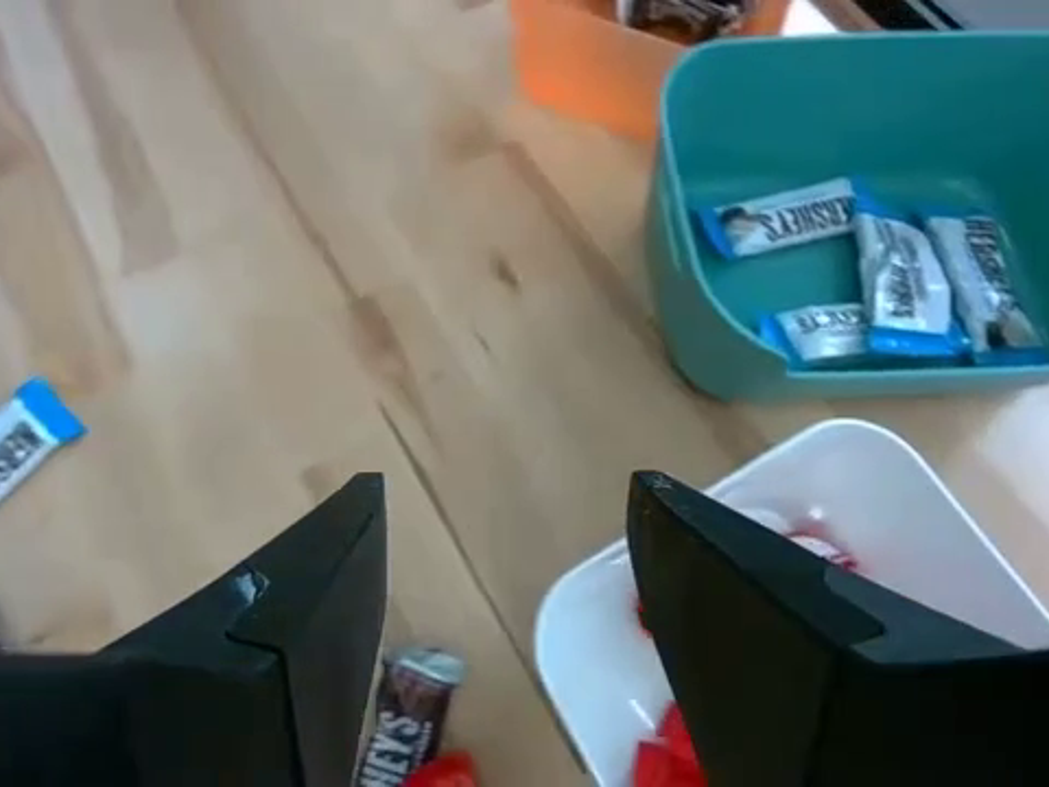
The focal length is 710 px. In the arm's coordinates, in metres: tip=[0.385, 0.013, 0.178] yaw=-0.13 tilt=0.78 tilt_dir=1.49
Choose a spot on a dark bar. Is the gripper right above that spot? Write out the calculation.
Dark bar: at (409, 713)
Where the gripper would land: (509, 629)
Gap right in the picture ≈ -0.036 m
Gap up in the picture ≈ -0.030 m
Picture right, in the arm's axes = (cos(yaw), sin(yaw)) = (cos(-0.13), sin(-0.13)) = (0.992, -0.130)
Picture up, in the arm's axes = (-sin(yaw), cos(yaw)) = (0.130, 0.992)
Move = gap right · picture right + gap up · picture up = -0.036 · (0.992, -0.130) + (-0.030) · (0.130, 0.992) = (-0.040, -0.025) m
Target = tip + move = (0.385, 0.013) + (-0.040, -0.025) = (0.345, -0.012) m
Length of the move = √((-0.040)² + (-0.025)²) = 0.047 m
Lined up (within 0.02 m)? 0.047 ≥ 0.02, so no
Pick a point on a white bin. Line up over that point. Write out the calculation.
White bin: at (875, 495)
Where the gripper would land: (509, 629)
Gap right in the picture ≈ 0.125 m
Gap up in the picture ≈ 0.038 m
Picture right, in the arm's axes = (cos(yaw), sin(yaw)) = (cos(-0.13), sin(-0.13)) = (0.992, -0.130)
Picture up, in the arm's axes = (-sin(yaw), cos(yaw)) = (0.130, 0.992)
Move = gap right · picture right + gap up · picture up = 0.125 · (0.992, -0.130) + 0.038 · (0.130, 0.992) = (0.129, 0.021) m
Target = tip + move = (0.385, 0.013) + (0.129, 0.021) = (0.514, 0.034) m
Length of the move = √(0.129² + 0.021²) = 0.131 m
Lined up before the move (within 0.02 m)? 0.131 ≥ 0.02, so no
